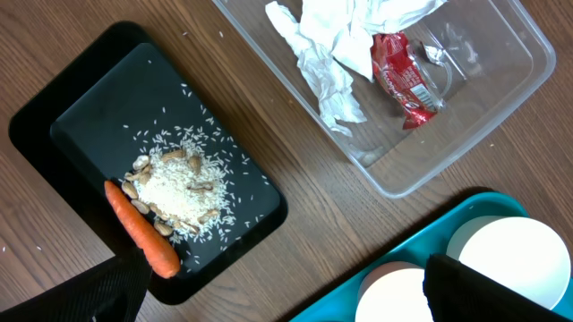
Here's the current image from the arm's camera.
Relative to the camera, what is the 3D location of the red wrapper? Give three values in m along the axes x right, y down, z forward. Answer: (0.116, -0.095, 0.309)
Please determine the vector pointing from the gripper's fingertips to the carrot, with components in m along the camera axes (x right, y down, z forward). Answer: (-0.141, 0.075, 0.231)
